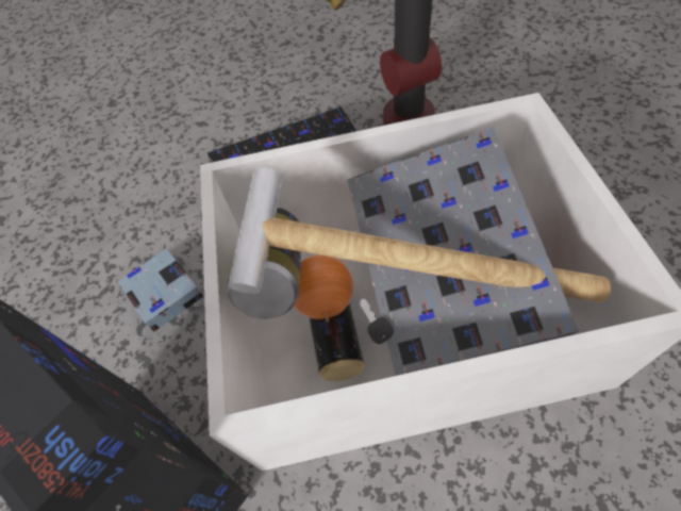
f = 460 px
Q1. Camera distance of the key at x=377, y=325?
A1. 44.5 cm

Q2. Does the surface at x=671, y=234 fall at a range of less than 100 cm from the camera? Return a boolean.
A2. True

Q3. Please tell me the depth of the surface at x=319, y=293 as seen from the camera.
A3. 47.0 cm

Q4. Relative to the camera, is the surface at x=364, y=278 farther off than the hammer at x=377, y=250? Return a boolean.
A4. True

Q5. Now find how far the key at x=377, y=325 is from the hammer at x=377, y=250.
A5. 8.6 cm

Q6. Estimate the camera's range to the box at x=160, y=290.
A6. 60.0 cm

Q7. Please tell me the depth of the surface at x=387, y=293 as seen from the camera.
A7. 45.6 cm

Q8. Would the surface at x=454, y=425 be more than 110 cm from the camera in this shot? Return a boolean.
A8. False

